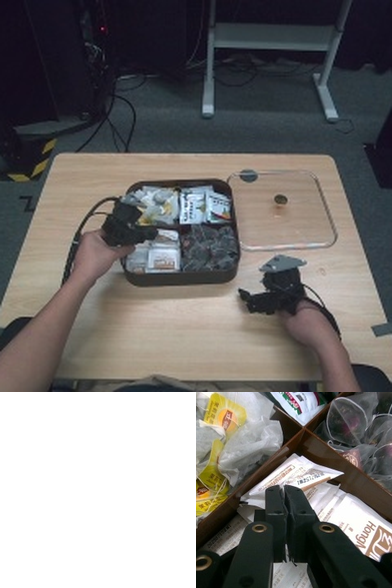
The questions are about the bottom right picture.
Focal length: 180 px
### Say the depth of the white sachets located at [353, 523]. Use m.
around 0.131 m

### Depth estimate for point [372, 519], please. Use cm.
around 13.8 cm

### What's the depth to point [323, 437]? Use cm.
around 16.4 cm

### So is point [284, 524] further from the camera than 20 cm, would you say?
no

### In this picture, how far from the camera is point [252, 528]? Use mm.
around 70 mm

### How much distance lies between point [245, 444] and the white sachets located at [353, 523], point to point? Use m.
around 0.092 m

